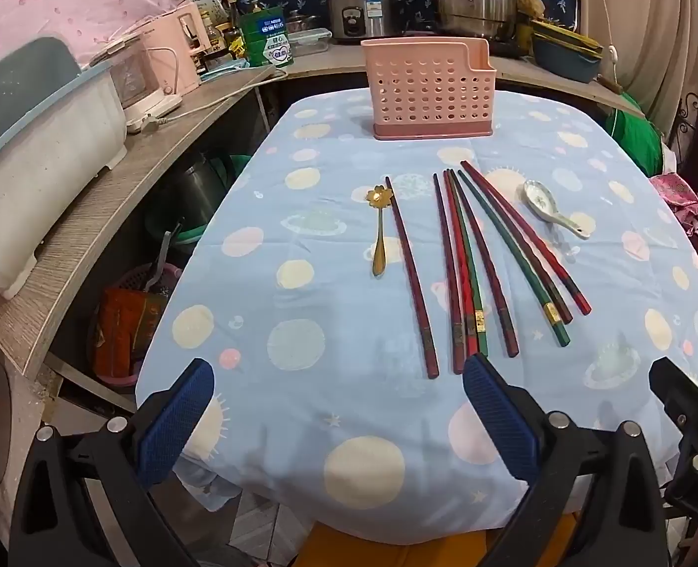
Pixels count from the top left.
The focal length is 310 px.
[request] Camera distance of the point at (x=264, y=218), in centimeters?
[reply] 33.3 cm
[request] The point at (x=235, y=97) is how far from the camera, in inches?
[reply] 18.9 in
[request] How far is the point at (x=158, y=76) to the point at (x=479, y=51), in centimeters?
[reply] 69.9 cm
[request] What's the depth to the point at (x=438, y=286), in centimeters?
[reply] 25.1 cm
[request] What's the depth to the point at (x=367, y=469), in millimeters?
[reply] 173 mm
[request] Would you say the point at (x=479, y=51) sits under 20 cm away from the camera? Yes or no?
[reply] no
